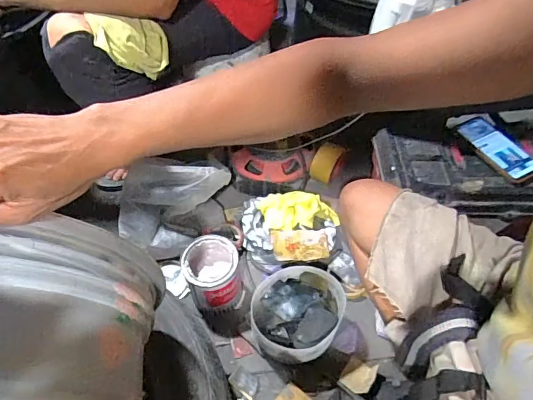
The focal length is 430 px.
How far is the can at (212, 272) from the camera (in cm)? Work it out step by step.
Edges: (212, 234), (212, 310)
Physical span ≈ 14.9 cm
Apparent span = 310 - 234 = 76 px
Depth = focal length × physical span / apparent span = 430 × 14.9 / 76 = 84.3 cm
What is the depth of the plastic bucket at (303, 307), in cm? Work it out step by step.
Edges: (298, 265), (298, 364)
Physical span ≈ 18.4 cm
Apparent span = 364 - 265 = 99 px
Depth = focal length × physical span / apparent span = 430 × 18.4 / 99 = 79.9 cm
